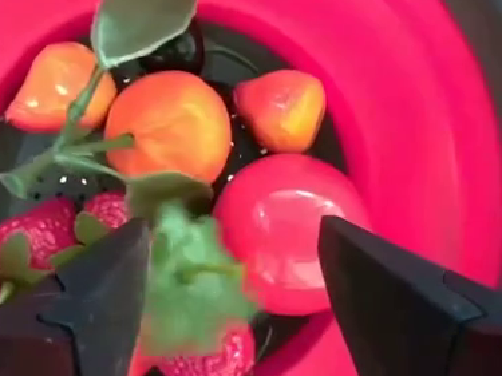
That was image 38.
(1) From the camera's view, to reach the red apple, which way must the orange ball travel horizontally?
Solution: Right.
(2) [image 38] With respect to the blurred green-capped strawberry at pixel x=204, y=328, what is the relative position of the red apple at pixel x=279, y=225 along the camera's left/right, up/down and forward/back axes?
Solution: 2.3 centimetres to the right / 3.0 centimetres up / 0.6 centimetres forward.
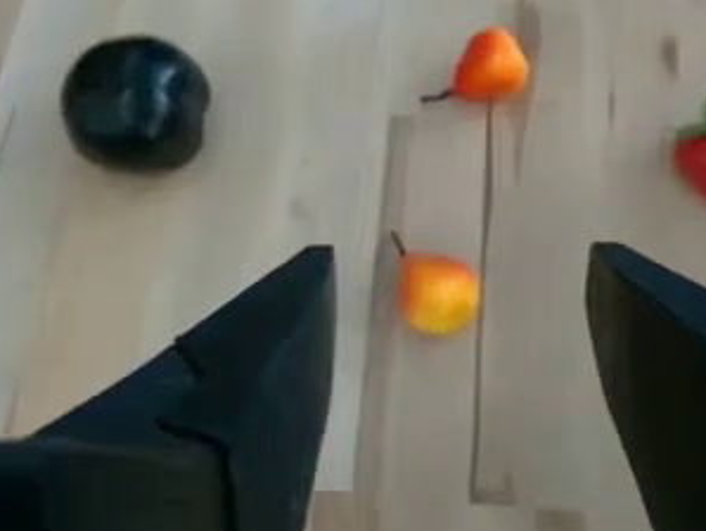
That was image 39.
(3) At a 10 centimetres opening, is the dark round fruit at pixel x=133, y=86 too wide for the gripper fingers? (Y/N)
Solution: N.
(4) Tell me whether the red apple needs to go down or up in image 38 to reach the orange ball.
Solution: Up.
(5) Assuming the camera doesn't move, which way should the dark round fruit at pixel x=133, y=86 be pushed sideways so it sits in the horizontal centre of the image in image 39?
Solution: Right.
